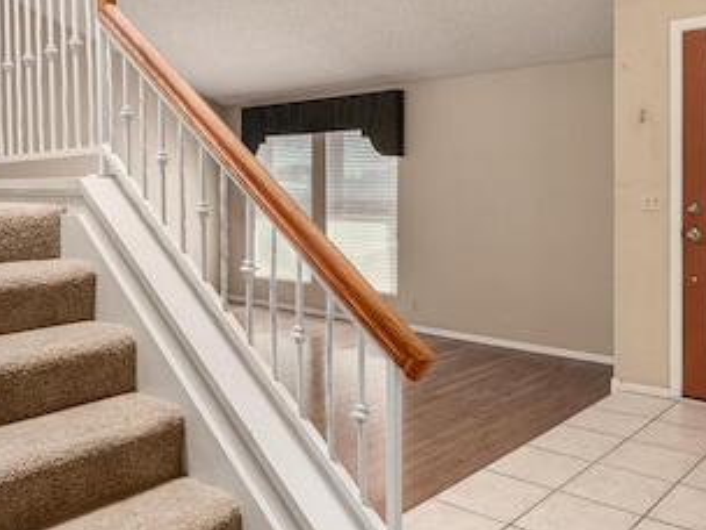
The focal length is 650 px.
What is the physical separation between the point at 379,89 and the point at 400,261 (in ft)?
5.44

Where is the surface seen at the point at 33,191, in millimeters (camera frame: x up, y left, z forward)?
(294, 1191, 2572)

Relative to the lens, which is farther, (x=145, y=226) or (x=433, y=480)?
(x=433, y=480)

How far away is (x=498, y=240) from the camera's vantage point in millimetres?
5464

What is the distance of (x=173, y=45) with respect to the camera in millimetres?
5899

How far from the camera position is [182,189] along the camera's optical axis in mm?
2078

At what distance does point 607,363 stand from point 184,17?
4327mm

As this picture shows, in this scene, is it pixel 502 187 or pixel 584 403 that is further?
pixel 502 187

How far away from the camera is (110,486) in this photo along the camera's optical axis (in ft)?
5.87

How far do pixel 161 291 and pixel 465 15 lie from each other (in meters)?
3.33

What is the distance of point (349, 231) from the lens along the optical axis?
6609 millimetres

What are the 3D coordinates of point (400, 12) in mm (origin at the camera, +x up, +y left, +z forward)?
(1853, -358, 4549)

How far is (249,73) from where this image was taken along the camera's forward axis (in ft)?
20.6

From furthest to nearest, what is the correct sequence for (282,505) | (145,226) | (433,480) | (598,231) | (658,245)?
(598,231) → (658,245) → (433,480) → (145,226) → (282,505)

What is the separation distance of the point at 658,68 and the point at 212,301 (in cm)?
280

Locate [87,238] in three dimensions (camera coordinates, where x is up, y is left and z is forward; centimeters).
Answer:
(11, 88, 229)

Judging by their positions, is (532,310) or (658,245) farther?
(532,310)

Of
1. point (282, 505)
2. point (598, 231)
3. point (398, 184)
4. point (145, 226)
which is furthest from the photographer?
point (398, 184)

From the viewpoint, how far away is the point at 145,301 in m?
2.11

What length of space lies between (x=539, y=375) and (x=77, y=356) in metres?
3.38

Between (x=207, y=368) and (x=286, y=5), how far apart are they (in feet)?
11.9

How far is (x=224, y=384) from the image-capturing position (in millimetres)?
1860

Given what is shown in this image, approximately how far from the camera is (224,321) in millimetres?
1982
